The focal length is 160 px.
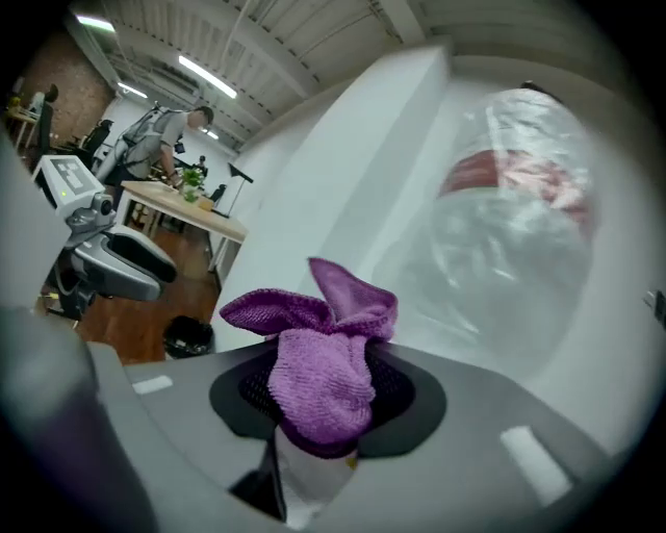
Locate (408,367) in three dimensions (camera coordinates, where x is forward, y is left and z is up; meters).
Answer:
(0.060, -0.036, -0.049)

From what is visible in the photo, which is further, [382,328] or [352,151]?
[352,151]

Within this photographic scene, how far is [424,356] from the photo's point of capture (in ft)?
0.218

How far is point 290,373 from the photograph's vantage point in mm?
61

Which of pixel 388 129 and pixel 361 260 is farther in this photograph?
pixel 361 260

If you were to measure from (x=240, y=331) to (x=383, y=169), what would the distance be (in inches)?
30.39

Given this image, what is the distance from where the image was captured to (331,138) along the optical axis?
21.54 inches

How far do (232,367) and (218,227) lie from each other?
1201 millimetres

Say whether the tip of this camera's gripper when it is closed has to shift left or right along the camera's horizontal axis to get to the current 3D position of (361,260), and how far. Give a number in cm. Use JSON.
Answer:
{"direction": "right", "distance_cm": 12.3}

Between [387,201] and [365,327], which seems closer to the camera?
[365,327]

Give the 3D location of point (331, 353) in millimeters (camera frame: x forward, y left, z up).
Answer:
(69, 0, -44)

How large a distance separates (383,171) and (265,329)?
539mm

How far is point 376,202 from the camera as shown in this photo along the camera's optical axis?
0.500m

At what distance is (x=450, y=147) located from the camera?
48.0cm

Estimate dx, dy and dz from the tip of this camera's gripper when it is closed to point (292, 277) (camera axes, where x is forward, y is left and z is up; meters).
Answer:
(0.324, 0.099, 0.009)

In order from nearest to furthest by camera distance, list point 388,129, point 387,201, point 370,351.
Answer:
point 370,351 < point 388,129 < point 387,201

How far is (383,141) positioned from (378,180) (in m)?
0.125

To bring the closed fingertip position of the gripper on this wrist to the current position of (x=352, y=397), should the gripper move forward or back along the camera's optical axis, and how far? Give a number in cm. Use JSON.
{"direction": "back", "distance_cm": 4.8}

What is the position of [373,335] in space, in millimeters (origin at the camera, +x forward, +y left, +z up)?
(88, -25, -45)

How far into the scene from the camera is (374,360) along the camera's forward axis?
0.074m

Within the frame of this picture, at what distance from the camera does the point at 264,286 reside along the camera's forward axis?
50.0 centimetres

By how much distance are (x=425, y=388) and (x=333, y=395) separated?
3.9 centimetres

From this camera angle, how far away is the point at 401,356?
0.229ft

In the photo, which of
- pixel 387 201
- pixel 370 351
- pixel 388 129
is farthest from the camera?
pixel 387 201

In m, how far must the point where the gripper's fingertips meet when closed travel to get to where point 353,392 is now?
0.051

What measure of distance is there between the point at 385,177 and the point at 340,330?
540mm

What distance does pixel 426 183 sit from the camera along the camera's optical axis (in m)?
0.515
